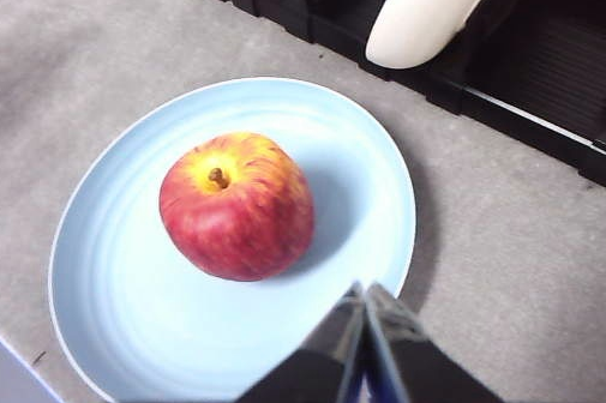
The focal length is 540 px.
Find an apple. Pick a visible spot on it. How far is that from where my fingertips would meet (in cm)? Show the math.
Where the fingertips would meet: at (365, 299), depth ≈ 13.4 cm
Apple: at (238, 205), depth ≈ 24.3 cm
Forward = object depth − fingertip depth = 24.3 − 13.4 = 10.9 cm
Right of the fingertips ≈ -5.7 cm
Down from the fingertips ≈ -2.1 cm
Distance = √(forward² + right² + down²) = √(10.9² + (-5.7)² + (-2.1)²) = 12.5 cm
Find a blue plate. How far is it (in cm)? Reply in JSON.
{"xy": [129, 305], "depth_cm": 29.6}
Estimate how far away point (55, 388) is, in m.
0.287
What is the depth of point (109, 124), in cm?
37.0
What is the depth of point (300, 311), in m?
0.283
